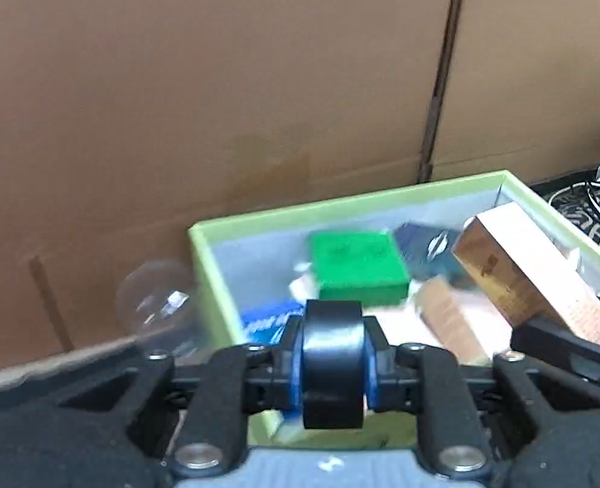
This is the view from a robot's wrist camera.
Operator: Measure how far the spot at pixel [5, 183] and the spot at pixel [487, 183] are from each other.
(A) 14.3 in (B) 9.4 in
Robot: A
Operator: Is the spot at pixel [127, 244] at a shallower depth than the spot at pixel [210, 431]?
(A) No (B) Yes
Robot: A
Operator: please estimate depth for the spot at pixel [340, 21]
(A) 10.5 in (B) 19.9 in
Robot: A
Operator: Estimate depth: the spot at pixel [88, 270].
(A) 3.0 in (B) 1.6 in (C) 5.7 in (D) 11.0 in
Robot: D
